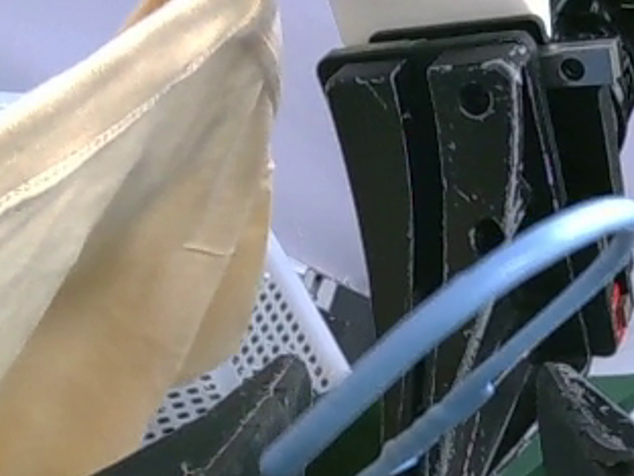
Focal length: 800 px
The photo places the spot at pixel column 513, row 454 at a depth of 213 millimetres.
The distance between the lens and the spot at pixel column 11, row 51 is 834 millimetres.
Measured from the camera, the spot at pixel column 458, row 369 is 188 millimetres away.
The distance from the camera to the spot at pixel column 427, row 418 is 182 millimetres.
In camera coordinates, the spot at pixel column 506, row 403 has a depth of 208 millimetres.
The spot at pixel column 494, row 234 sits 190 millimetres from the camera.
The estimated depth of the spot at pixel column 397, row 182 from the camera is 200 millimetres.
